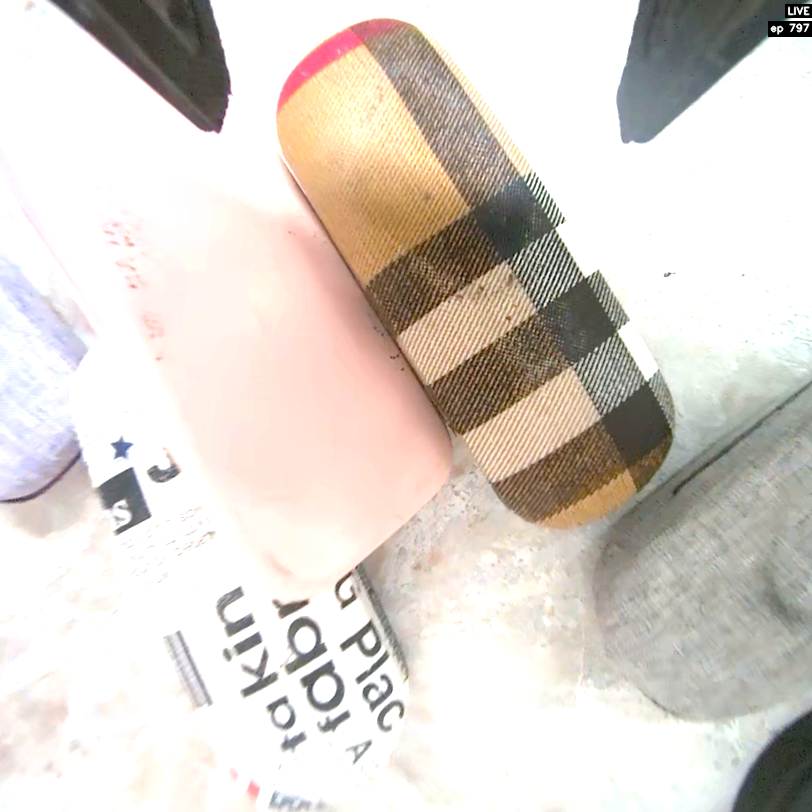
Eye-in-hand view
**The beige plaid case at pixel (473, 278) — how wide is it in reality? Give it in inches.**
2.3

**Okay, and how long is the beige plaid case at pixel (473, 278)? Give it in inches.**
6.1

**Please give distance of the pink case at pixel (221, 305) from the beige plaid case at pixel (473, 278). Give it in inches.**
2.8

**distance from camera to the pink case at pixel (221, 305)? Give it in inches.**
4.9

